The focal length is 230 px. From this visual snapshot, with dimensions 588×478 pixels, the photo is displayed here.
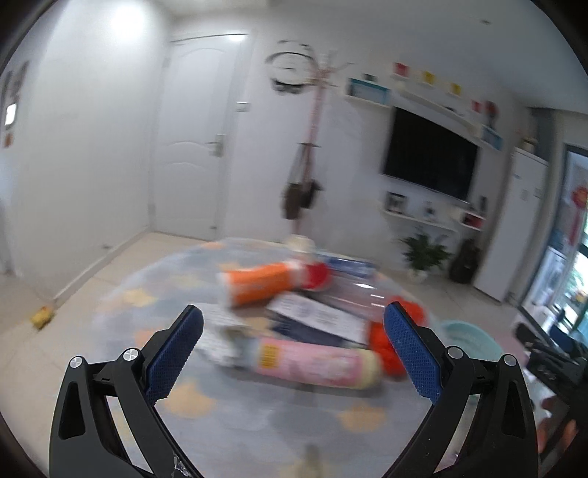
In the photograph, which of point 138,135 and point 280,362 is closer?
point 280,362

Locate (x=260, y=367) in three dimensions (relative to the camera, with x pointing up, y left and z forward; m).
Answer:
(-0.125, 0.034, 0.201)

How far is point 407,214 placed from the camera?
1.916 m

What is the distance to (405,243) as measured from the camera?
1.995 m

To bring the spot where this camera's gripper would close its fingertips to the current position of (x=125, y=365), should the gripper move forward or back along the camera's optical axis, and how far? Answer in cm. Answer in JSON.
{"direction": "back", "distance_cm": 7.7}

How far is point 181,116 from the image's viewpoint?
5.300 ft

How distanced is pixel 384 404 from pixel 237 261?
355 mm

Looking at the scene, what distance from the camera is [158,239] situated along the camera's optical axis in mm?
1922

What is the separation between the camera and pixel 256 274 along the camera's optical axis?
0.302 m

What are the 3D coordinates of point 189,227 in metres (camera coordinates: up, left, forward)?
(0.160, 1.019, 2.038)

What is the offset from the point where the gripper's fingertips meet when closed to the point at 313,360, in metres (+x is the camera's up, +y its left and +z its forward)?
(-0.079, -0.018, 0.068)

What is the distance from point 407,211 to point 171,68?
2632mm

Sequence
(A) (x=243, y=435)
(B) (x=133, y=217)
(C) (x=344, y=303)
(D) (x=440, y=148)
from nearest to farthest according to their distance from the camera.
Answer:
(A) (x=243, y=435), (C) (x=344, y=303), (D) (x=440, y=148), (B) (x=133, y=217)

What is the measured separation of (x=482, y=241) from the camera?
197.7 cm

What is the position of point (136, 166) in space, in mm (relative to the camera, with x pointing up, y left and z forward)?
(739, 1503, 1682)

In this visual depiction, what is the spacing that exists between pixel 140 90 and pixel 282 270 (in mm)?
2089

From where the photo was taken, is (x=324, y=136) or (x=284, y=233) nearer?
(x=324, y=136)

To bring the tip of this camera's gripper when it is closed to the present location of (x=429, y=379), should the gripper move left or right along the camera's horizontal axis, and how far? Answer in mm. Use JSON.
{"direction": "right", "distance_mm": 49}

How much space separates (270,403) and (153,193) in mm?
2302

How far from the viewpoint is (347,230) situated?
6.557 feet

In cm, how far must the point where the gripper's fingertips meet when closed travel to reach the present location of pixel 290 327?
14.7

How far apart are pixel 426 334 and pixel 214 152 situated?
201.2cm

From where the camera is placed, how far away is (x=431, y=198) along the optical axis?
6.038 feet

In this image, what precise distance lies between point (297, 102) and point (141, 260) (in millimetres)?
1806

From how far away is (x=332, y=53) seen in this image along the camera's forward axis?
1.192 metres

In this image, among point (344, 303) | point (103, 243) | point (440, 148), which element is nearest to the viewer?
point (344, 303)

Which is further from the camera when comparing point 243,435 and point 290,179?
point 290,179
